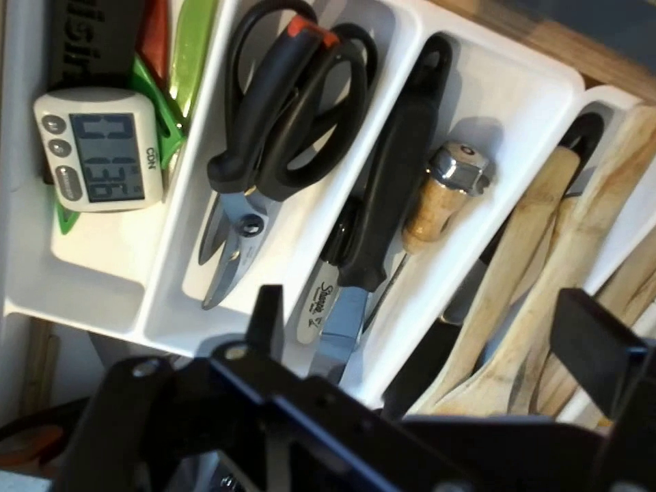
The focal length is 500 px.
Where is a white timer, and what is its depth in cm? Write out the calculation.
Position in the image: (100, 149)
Edge pixels: (45, 155), (157, 143)
Size in pixels = √((157 − 45)² + (155 − 143)²) = 113 px
True size ≈ 6.3 cm
Depth = focal length × true size ÷ size in pixels = 500 × 6.3 ÷ 113 = 27.9 cm
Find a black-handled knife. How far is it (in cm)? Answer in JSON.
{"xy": [391, 164], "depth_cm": 30.3}
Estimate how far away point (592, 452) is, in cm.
8.7
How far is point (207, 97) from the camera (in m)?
0.266
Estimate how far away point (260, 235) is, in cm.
34.8
